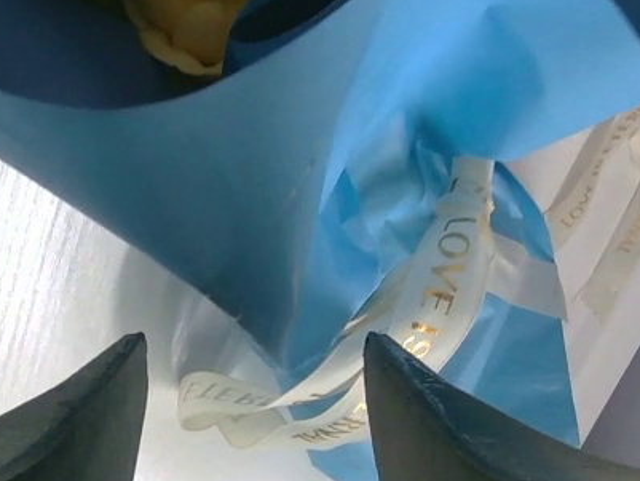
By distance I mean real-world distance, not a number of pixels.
line length the point at 570,464 to the point at 637,254 ... 55 centimeters.
camera range to the point at 599,309 ... 57 centimeters.
the point at 570,464 z distance from camera ... 7 centimeters.
